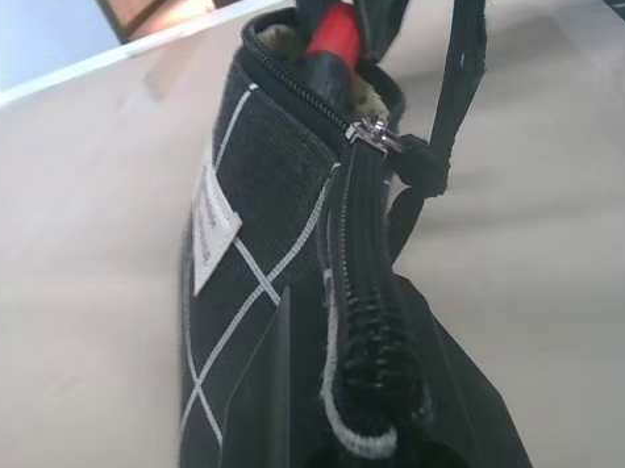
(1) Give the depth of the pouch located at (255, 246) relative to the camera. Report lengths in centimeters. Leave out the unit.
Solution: 12.7
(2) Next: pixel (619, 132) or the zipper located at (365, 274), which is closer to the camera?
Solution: zipper located at (365, 274)
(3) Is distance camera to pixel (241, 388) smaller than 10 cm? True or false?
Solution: true
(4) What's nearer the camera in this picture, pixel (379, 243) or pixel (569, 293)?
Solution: pixel (379, 243)
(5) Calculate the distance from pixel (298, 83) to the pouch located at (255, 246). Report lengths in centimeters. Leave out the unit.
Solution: 3.9
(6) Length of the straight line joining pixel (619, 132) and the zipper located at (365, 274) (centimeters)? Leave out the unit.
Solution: 20.1
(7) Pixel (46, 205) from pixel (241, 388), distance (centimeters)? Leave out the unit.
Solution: 37.7
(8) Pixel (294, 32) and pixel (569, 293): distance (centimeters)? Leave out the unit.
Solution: 11.7
